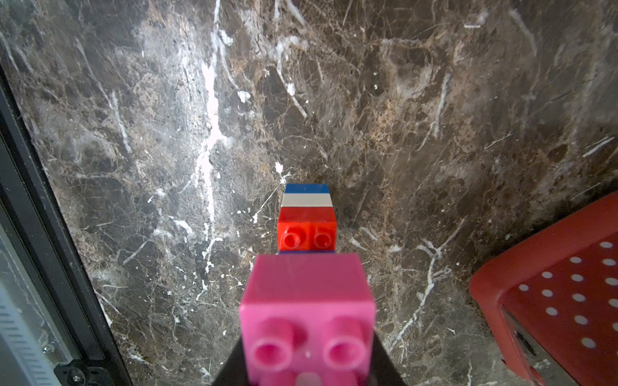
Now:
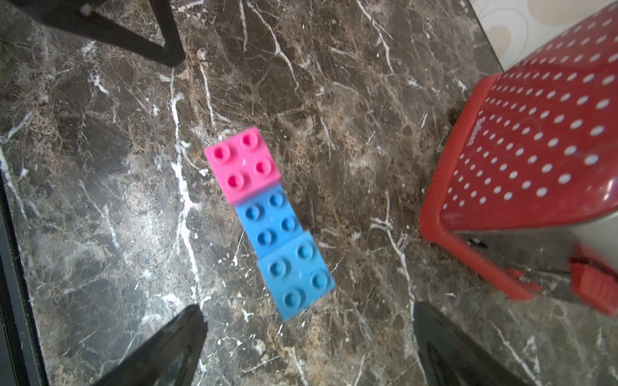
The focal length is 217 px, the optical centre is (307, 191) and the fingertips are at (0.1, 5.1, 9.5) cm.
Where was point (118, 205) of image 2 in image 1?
[129, 98]
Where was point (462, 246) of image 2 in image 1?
[502, 322]
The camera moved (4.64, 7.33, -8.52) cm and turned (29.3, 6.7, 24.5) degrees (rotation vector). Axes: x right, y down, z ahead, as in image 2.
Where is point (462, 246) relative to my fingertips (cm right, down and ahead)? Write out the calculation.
Same point in image 1: (502, 322)
Lens distortion: small
With the camera's turn undone = (502, 322) rotated by (-29.3, -6.7, -24.5) degrees = (601, 368)
Disparity in x = 601 - 462 = 139 px
Pixels from centre = 601 - 307 = 294 px
Depth = (focal length × move right - pixels from centre × move ahead) / disparity = (217 × 4.64 - 294 × (-8.52)) / 139 = (1006.88 - (-2504.88)) / 139 = 3511.76 / 139 = 25.3 cm
Right of the camera ≈ 18.1 cm
Down from the camera ≈ 6.0 cm
From the fingertips = (right, down, depth) - fingertips = (18.1, 6.0, 25.3) - (0.1, 5.1, 9.5) = (18.0, 0.9, 15.8) cm
Is that point where the fingertips would close? no
